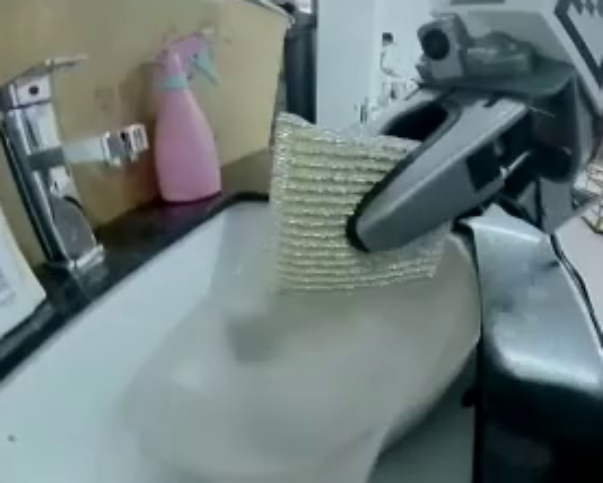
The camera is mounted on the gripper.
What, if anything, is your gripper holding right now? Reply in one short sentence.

It is holding a pale yellowish, ridged scrubbing pad.

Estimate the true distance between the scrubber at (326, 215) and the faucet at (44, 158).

9 inches.

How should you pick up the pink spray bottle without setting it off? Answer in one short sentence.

Grip it gently around its pink body, keeping clear of the trigger at the top.

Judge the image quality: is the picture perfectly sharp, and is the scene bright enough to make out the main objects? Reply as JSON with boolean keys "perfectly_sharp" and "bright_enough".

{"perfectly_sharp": false, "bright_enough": true}

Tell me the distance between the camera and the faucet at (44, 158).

9 inches.

